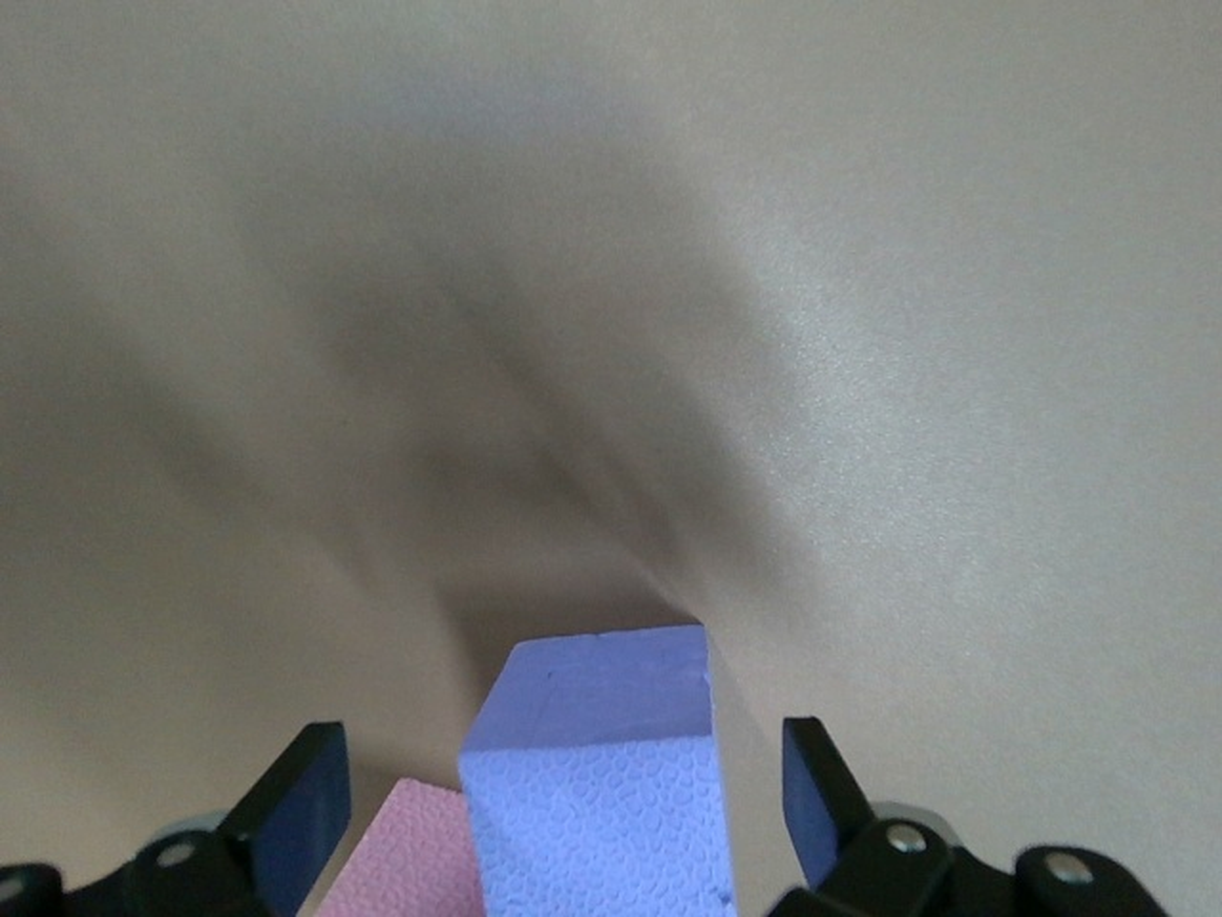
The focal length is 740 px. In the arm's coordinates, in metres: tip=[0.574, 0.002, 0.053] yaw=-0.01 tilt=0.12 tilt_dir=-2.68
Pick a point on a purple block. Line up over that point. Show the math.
Purple block: at (602, 767)
Spot straight below the gripper: (566, 730)
Gap right in the picture ~ 0.009 m
Gap up in the picture ~ -0.004 m
Picture right, in the arm's axes = (cos(yaw), sin(yaw)) = (cos(-0.01), sin(-0.01)) = (1.000, -0.010)
Picture up, in the arm's axes = (-sin(yaw), cos(yaw)) = (0.010, 1.000)
Move = gap right * picture right + gap up * picture up = 0.009 * (1.000, -0.010) + (-0.004) * (0.010, 1.000) = (0.009, -0.004) m
Goal = tip + move = (0.574, 0.002) + (0.009, -0.004) = (0.583, -0.002) m
Length of the move = sqrt(0.009**2 + (-0.004)**2) = 0.010 m
Lined up to begin with (within 0.02 m)? 0.010 < 0.02, so yes
